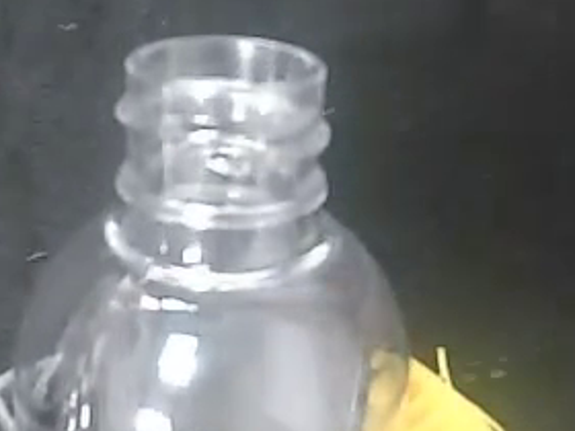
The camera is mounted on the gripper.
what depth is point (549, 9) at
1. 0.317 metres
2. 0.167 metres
2
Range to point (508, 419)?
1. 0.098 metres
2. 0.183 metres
2
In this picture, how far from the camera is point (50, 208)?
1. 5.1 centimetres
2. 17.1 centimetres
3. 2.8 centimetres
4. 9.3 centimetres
2
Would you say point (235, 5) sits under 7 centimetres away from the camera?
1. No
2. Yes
1
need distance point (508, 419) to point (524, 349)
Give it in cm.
1.4 centimetres.
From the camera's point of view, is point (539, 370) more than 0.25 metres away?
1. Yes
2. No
2
